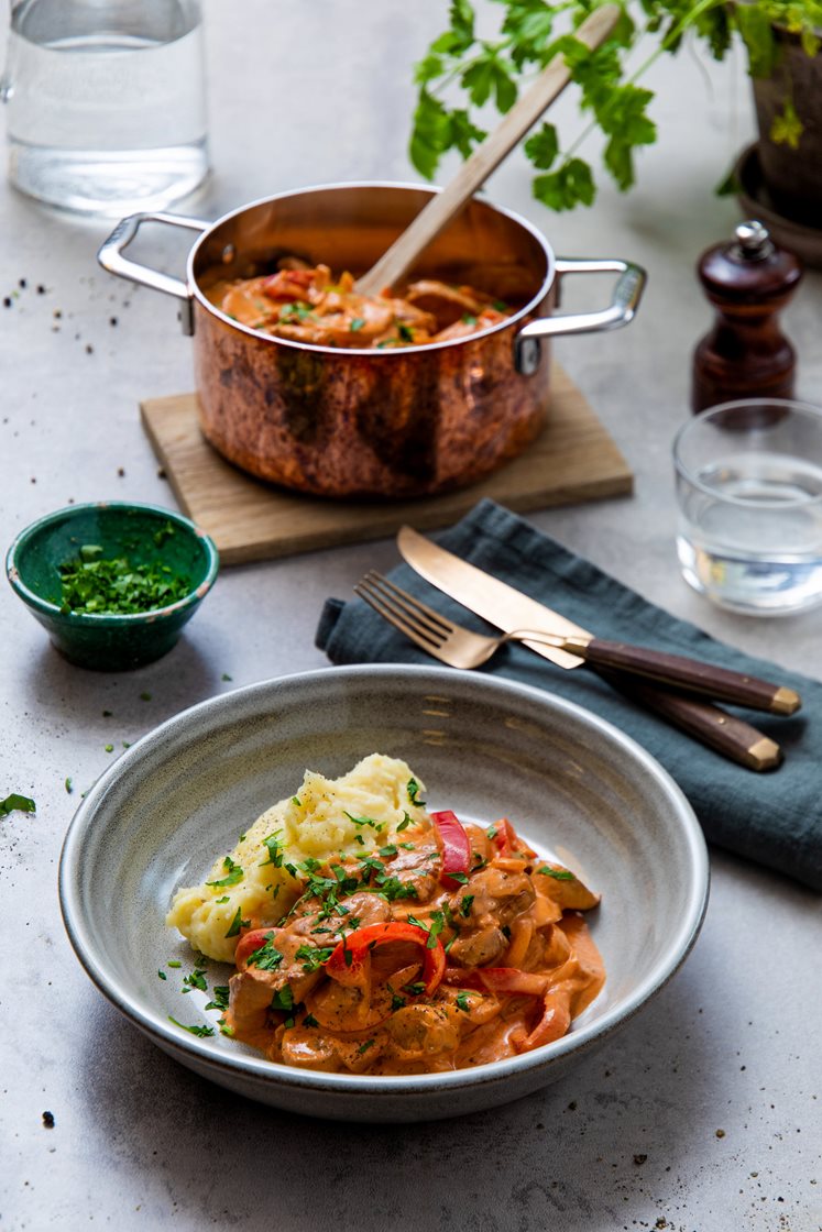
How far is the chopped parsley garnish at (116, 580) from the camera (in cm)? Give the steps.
Edges: (60, 585), (188, 585)
Real size parallel to the image plane ≈ 5.6 cm
Size in the image = 188 - 60 = 128 px
Focal length ≈ 3170 px
Depth = focal length · real size / size in the image = 3170 · 5.6 / 128 = 138.7 cm
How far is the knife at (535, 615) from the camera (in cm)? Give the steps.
Edges: (396, 545), (777, 768)
Real size parallel to the image plane ≈ 18.9 cm
Size in the image = √((777 - 396)² + (768 - 545)²) = 441 px
Depth = focal length · real size / size in the image = 3170 · 18.9 / 441 = 135.9 cm
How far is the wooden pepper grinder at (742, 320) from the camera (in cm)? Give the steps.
Edges: (751, 220), (741, 400)
Real size parallel to the image plane ≈ 8.6 cm
Size in the image = √((751 - 741)² + (400 - 220)²) = 180 px
Depth = focal length · real size / size in the image = 3170 · 8.6 / 180 = 151.5 cm
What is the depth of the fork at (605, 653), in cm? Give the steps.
Edges: (358, 594), (799, 712)
Real size parallel to the image plane ≈ 19.5 cm
Size in the image = √((799 - 358)² + (712 - 594)²) = 457 px
Depth = focal length · real size / size in the image = 3170 · 19.5 / 457 = 135.3 cm
